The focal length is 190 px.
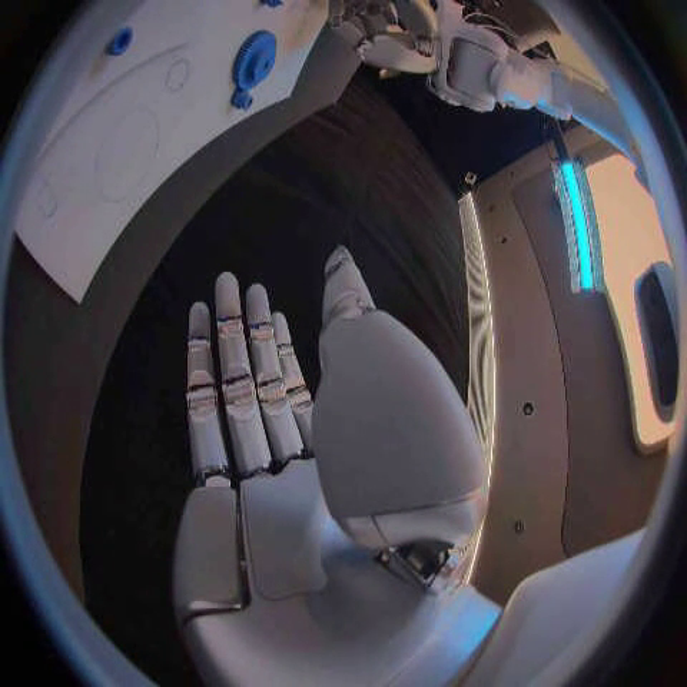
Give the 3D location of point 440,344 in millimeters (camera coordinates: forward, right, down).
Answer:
(1303, 737, 11)

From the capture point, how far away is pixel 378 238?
1044mm

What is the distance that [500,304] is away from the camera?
1.525 metres

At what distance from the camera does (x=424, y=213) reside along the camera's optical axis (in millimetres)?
1446

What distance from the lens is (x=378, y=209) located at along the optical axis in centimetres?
108.3

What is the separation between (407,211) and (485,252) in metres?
1.303

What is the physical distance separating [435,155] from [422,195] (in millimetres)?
1193

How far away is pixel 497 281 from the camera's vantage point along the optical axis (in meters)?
1.595

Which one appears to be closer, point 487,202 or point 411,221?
point 411,221

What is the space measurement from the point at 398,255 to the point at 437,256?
580mm

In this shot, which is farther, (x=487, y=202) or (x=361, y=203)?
(x=487, y=202)

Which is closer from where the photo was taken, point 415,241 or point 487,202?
point 415,241

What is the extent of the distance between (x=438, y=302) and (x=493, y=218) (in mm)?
1525

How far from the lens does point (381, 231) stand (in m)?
1.071

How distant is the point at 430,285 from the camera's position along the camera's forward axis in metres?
1.318

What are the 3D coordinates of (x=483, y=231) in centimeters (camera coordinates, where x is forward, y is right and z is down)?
(186.0, 178.8, -111.2)

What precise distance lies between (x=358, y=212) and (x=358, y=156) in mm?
424

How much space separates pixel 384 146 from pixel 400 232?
732mm

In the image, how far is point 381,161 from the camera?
120.6 centimetres

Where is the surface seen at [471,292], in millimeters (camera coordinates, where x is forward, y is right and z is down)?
(1780, 1431, -432)

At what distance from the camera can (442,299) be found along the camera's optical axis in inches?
55.63
